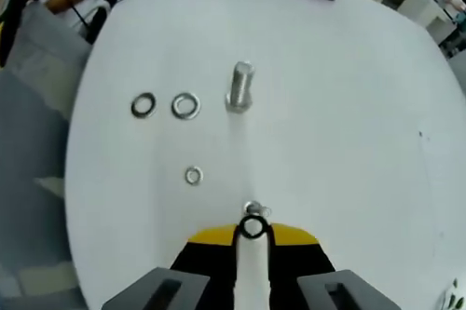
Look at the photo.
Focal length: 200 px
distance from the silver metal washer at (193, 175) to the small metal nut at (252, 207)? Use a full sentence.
The small metal nut at (252, 207) lies at a distance from the silver metal washer at (193, 175) of about 70 millimeters.
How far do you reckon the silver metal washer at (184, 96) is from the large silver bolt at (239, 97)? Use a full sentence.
From the silver metal washer at (184, 96) to the large silver bolt at (239, 97) it is 71 millimeters.
